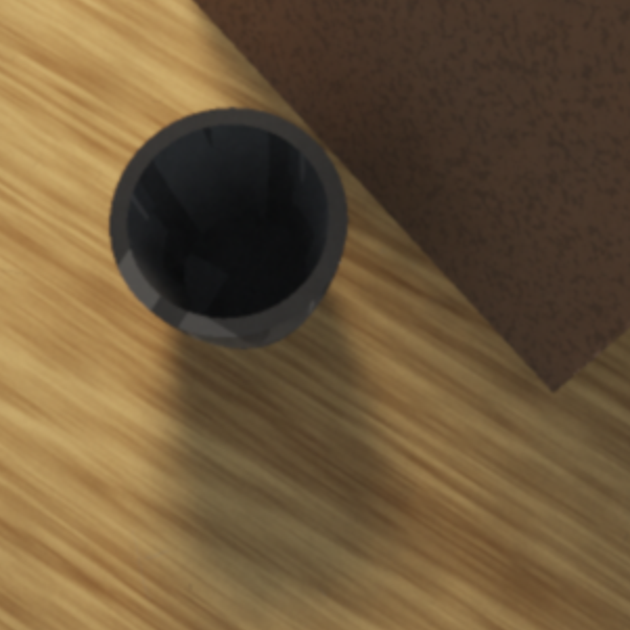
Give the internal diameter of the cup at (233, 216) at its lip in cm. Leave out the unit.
3.8

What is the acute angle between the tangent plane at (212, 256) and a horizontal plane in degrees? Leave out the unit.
0

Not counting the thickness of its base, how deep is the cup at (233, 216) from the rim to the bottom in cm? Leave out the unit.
3.8

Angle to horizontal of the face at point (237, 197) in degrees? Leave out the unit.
79

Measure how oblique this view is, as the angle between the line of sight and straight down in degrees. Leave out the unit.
14

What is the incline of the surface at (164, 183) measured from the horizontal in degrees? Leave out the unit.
82

